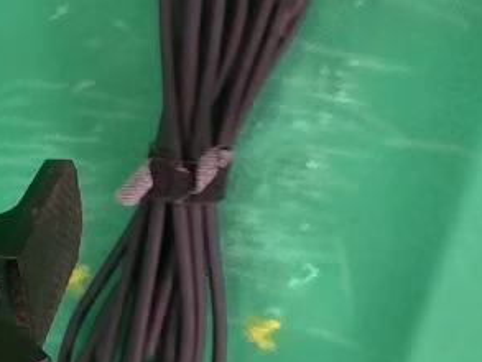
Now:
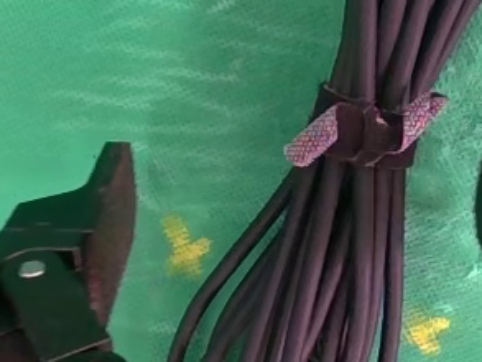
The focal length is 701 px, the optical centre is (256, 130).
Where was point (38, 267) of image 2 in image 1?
on the gripper
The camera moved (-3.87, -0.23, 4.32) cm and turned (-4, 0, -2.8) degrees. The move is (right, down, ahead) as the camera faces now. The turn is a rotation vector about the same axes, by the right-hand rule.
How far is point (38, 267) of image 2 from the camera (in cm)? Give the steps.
Same point in image 1: it moves with the camera, so can't triangulate
Depth ~ 11.3 cm
